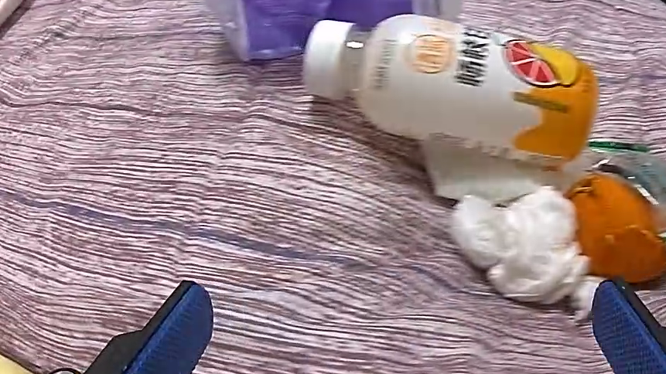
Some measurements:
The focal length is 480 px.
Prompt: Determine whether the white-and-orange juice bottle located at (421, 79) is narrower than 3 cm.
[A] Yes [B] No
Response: [B] No

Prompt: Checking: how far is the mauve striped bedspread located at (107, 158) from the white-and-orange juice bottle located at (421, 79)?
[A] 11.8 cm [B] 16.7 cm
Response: [B] 16.7 cm

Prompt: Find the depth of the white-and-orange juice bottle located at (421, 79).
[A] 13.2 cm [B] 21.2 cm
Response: [B] 21.2 cm

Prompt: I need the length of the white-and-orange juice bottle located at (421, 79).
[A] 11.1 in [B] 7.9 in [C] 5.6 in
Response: [C] 5.6 in

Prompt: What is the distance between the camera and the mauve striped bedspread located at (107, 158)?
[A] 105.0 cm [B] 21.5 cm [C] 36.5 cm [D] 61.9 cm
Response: [B] 21.5 cm

